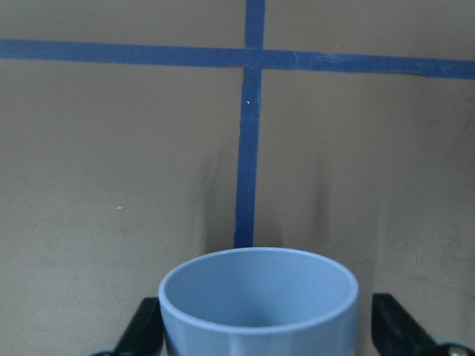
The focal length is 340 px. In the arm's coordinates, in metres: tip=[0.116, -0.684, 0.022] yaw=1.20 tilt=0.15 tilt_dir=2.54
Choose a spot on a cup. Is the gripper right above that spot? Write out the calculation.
Cup: pixel (249, 300)
Spot straight below the gripper: (264, 303)
Gap right in the image ≈ -0.006 m
Gap up in the image ≈ -0.002 m
Image right, in the arm's axes = (cos(yaw), sin(yaw)) = (cos(1.20), sin(1.20)) = (0.362, 0.932)
Image up, in the arm's axes = (-sin(yaw), cos(yaw)) = (-0.932, 0.362)
Move = gap right · image right + gap up · image up = -0.006 · (0.362, 0.932) + (-0.002) · (-0.932, 0.362) = (0.000, -0.006) m
Target = tip + move = (0.116, -0.684) + (0.000, -0.006) = (0.116, -0.690) m
Distance to move = √(0.000² + (-0.006)²) = 0.006 m
Lined up (within 0.02 m)? 0.006 < 0.02, so yes
